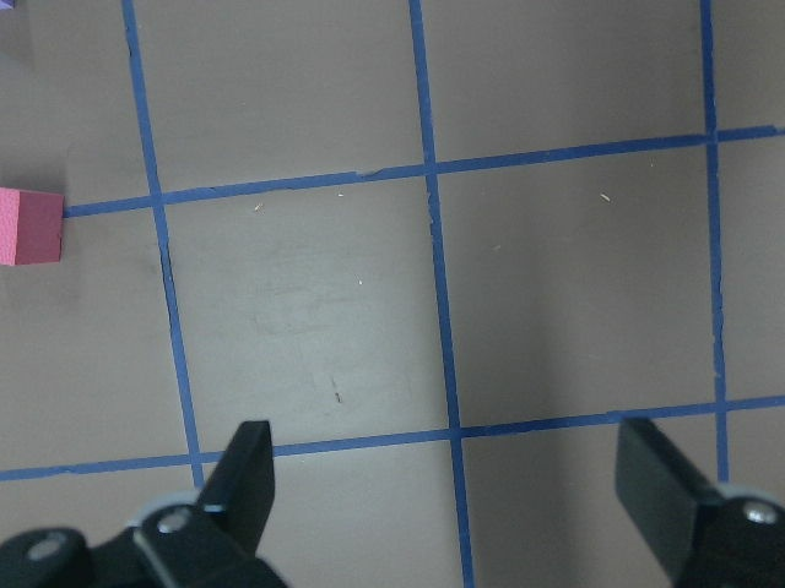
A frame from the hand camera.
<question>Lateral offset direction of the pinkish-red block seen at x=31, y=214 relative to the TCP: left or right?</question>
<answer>left</answer>
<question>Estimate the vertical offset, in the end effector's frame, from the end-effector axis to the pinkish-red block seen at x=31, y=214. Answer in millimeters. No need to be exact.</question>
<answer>up by 37 millimetres</answer>
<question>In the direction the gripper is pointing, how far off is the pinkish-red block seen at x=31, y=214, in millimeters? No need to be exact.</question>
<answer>about 310 millimetres</answer>
